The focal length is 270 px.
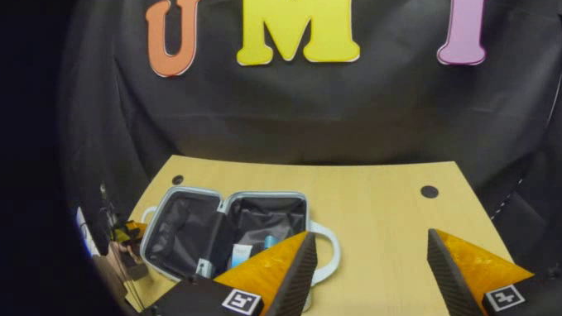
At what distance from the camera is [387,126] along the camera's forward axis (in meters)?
0.772

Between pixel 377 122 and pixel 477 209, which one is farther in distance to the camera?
pixel 377 122

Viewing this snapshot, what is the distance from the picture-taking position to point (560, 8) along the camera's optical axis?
1.280ft

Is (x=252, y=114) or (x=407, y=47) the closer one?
(x=407, y=47)

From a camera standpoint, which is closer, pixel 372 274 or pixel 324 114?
pixel 372 274

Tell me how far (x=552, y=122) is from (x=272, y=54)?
3.381 feet

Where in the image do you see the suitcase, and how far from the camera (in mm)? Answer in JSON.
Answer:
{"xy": [259, 194], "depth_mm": 701}

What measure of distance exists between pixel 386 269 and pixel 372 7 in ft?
2.403

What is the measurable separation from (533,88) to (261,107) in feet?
2.992

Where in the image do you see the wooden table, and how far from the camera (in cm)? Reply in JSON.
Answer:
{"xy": [371, 313], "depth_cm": 42.9}

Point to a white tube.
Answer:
(241, 253)

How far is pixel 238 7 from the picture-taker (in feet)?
2.215

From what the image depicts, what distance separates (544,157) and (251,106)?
43.65 inches

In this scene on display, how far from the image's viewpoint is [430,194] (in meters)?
0.696

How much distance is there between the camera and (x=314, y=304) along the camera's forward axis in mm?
470

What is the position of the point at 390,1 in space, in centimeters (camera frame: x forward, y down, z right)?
(56.1, -47.0, 25.5)

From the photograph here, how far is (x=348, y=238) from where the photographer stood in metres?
0.615

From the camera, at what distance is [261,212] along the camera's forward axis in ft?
2.311

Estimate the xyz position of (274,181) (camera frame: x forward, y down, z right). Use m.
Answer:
(0.850, 0.082, -0.022)

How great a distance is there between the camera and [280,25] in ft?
2.210
